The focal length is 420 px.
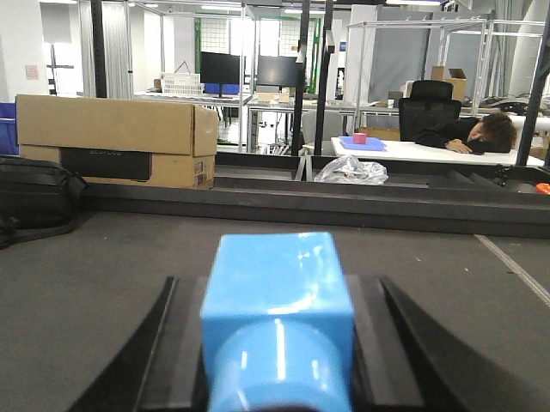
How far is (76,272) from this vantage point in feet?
2.605

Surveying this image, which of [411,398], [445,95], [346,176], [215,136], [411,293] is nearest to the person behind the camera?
[411,398]

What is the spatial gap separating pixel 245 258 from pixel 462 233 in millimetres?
1059

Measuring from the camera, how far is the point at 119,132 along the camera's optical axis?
3.506 ft

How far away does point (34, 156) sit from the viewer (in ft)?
3.603

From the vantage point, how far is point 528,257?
92.8 centimetres

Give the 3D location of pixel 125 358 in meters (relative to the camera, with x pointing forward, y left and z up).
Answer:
(0.082, 0.029, -0.032)

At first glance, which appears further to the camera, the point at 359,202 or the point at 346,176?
the point at 346,176

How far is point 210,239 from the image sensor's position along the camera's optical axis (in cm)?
96.4

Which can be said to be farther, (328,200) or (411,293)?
(328,200)

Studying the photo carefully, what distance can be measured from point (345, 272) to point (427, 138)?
184.0 centimetres

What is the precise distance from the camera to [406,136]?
2.981 metres

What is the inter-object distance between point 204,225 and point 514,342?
679mm

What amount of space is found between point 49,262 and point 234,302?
2.842 feet

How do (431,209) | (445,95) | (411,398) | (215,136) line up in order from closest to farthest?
(411,398) < (431,209) < (215,136) < (445,95)

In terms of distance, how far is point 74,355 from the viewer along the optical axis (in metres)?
0.578

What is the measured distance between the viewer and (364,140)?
7.842 ft

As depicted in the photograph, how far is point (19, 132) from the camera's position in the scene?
108.6 centimetres

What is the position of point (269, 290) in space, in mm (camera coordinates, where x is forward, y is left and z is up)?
(89, 1, -21)

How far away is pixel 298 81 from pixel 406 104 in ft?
4.567

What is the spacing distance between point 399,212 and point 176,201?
0.554 metres

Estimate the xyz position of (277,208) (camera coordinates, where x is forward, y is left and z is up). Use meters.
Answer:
(1.062, -0.008, -0.041)

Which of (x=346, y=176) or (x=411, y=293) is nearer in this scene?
(x=411, y=293)
